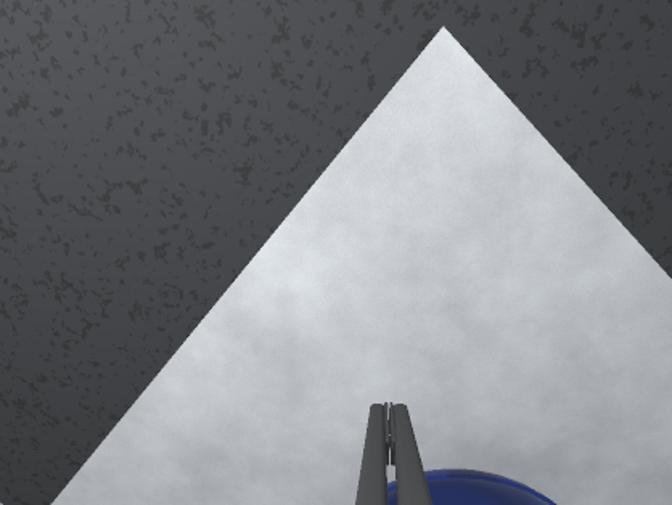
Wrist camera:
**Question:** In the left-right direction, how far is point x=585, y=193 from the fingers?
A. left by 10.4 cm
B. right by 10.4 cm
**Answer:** B

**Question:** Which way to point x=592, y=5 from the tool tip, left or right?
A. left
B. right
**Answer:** B

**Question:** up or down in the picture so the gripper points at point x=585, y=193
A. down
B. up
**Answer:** B

